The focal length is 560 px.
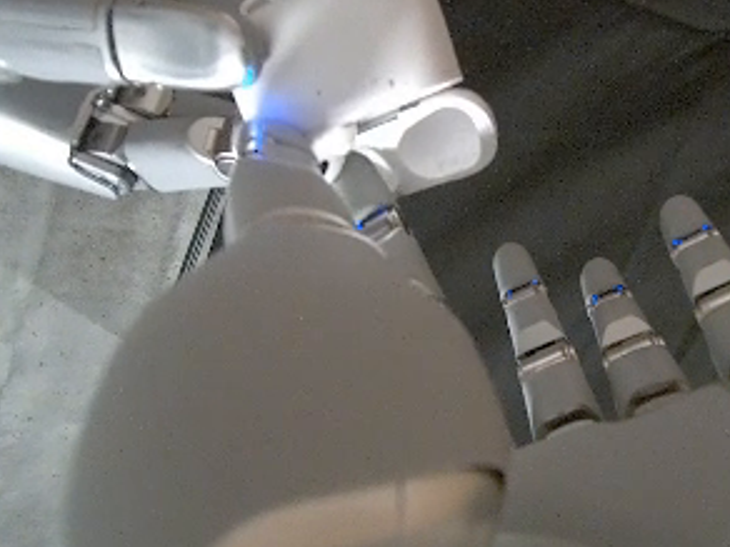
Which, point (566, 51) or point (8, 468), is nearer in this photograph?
point (566, 51)

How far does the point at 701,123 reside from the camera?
17.88 inches

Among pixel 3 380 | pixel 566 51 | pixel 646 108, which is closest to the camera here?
pixel 646 108

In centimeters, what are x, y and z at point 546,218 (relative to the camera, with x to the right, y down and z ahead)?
(19.6, -5.5, 57.0)

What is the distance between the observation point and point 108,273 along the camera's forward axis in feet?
3.45

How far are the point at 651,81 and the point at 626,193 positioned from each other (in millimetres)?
101

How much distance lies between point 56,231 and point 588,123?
801 millimetres

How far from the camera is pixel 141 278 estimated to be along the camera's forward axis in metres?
1.09

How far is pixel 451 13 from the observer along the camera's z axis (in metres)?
0.67

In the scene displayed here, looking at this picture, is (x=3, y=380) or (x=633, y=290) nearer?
(x=633, y=290)

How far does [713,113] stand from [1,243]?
0.95 meters

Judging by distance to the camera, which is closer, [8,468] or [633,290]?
[633,290]

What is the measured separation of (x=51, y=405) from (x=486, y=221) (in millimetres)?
842

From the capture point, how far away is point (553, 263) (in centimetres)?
56.3

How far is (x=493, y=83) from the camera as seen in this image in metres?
0.62

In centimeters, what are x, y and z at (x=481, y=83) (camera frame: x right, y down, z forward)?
(13.8, -20.1, 63.5)

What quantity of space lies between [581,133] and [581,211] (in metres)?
0.07

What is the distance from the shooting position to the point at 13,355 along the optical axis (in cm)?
103.0

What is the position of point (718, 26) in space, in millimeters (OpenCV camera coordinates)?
(315, -206, 442)

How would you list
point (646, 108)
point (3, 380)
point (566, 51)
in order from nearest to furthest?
point (646, 108) → point (566, 51) → point (3, 380)

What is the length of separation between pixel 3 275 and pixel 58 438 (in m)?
0.31

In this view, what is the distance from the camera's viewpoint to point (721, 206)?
440 millimetres

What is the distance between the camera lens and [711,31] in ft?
1.47
